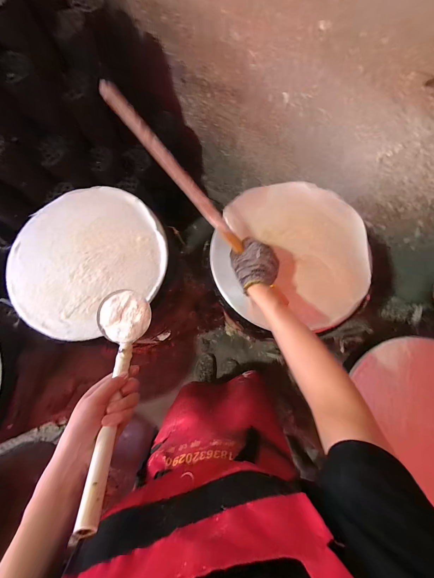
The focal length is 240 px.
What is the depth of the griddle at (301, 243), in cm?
57.8
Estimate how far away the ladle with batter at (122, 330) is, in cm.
34.9
